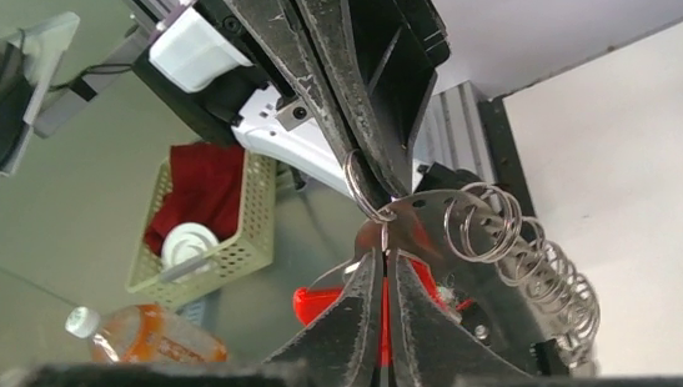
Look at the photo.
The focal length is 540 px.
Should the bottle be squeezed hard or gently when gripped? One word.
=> Gently
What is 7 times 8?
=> Seven times eight is 56.
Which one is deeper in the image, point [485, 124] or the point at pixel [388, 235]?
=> Of the two, the point at pixel [388, 235] and point [485, 124], the farther is point [485, 124].
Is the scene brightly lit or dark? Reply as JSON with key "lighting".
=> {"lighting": "bright"}
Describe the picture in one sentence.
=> Dark gripper jaws hold a metal ring near a metal plate strung with several more rings, with a basket holding a dark red cloth and a bottle with an orange label in the background.
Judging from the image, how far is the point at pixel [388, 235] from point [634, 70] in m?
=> The point at pixel [388, 235] and point [634, 70] are 0.618 m apart.
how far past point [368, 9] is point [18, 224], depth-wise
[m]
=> Point [18, 224] is farther from the camera than point [368, 9] by 1.211 m.
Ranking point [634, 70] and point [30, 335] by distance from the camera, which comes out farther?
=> Comparing how far point [634, 70] and point [30, 335] are from the camera, the farther is point [30, 335].
